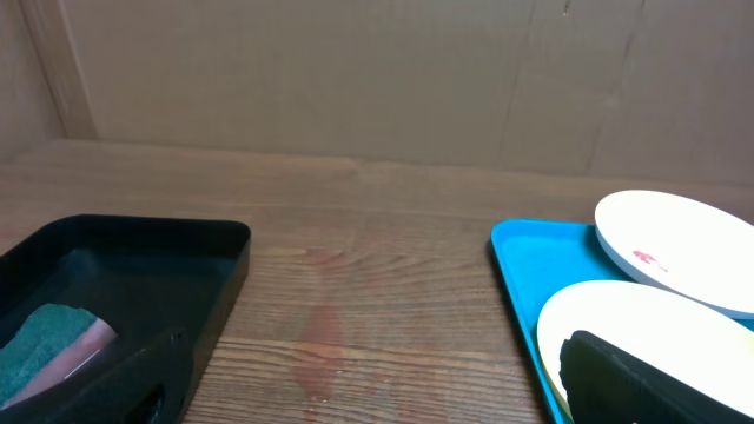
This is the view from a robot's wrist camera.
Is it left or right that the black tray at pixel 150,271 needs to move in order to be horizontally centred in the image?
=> right
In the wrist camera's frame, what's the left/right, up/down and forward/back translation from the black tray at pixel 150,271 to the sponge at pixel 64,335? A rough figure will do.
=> 0.00 m to the left; 0.03 m down; 0.10 m back
